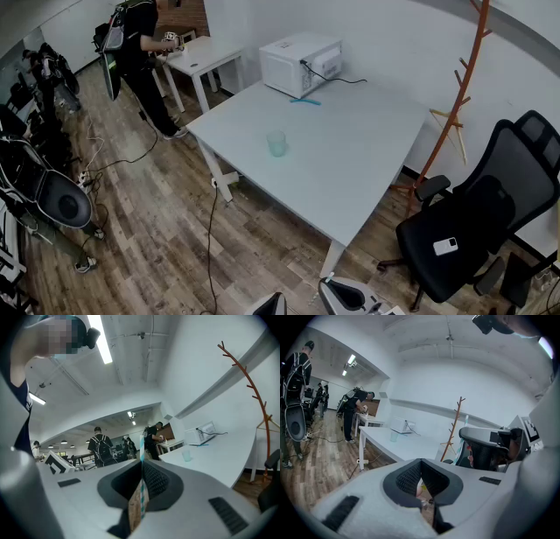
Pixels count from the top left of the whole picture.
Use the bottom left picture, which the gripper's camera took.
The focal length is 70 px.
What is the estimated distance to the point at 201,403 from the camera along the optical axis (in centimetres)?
107.2

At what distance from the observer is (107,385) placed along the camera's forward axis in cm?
239.8

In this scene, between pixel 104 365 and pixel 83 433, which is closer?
pixel 104 365

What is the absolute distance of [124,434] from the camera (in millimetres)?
5592

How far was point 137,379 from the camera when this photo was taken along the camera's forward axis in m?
2.423

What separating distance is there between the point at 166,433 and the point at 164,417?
1432mm

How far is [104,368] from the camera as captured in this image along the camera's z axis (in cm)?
169.5

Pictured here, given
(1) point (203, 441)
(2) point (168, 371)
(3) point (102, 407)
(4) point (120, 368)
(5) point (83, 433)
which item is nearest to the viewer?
(1) point (203, 441)

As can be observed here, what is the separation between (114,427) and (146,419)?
8.986 ft

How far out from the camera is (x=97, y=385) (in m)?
2.242

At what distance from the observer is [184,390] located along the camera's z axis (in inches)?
49.75

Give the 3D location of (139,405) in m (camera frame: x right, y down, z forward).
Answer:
(-0.023, -0.691, 2.231)

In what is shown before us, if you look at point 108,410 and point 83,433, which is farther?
point 83,433

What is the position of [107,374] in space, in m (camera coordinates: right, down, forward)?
(-1.134, -1.843, 1.936)

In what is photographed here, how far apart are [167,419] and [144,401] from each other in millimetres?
1059

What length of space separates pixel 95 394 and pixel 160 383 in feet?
8.299

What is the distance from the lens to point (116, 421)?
5.692 metres
